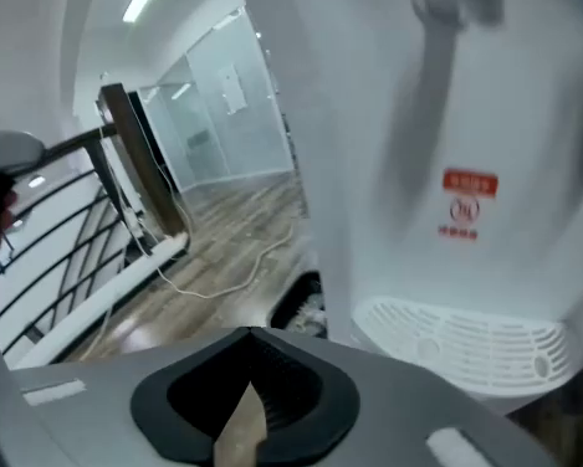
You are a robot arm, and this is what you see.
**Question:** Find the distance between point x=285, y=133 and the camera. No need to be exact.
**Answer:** 2.2 m

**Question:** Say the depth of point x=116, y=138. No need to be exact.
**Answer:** 0.8 m

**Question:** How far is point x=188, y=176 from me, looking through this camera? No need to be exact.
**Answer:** 3.4 m

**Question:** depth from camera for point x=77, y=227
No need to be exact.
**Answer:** 0.6 m

